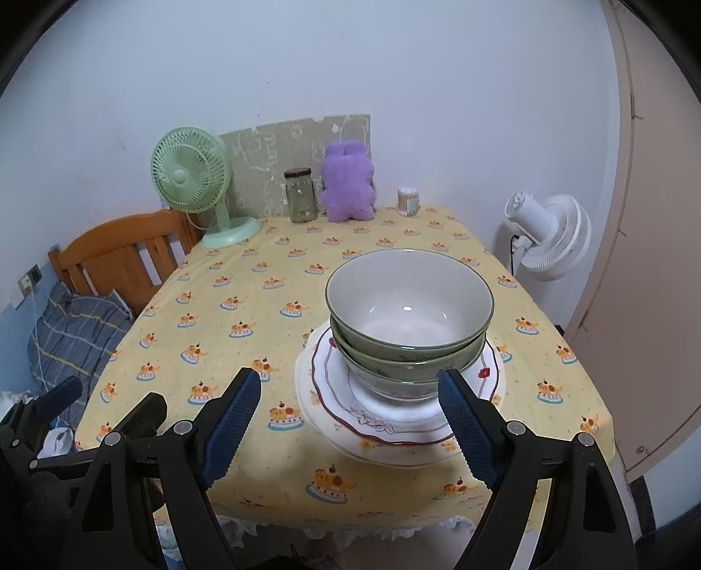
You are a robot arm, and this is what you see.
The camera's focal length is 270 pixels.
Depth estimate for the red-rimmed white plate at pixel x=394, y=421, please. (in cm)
It's roughly 21.3 cm from the lens.

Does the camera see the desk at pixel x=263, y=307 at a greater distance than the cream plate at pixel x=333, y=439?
Yes.

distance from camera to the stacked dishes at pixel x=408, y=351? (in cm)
The camera is 14.8 cm from the stacked dishes at pixel x=408, y=351.

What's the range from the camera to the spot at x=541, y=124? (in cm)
About 57.3 cm.

